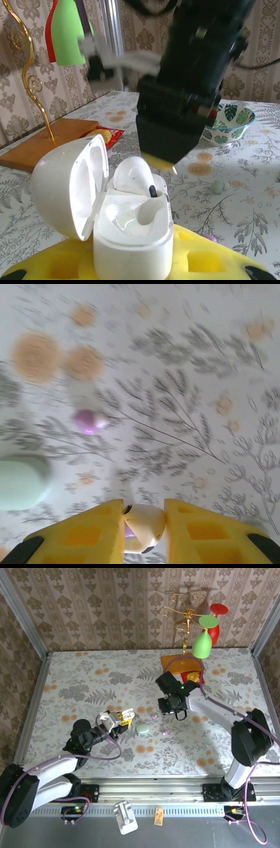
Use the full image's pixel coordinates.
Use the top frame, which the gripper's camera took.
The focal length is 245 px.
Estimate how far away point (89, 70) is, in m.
0.226
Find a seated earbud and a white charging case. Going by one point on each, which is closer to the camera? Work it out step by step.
Seated earbud: pixel (130, 176), depth: about 7.7 cm
White charging case: pixel (131, 241), depth: about 5.4 cm
Compare the depths: 5.4 < 7.7
Closer: white charging case
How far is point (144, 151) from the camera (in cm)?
23.3
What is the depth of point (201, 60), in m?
0.187
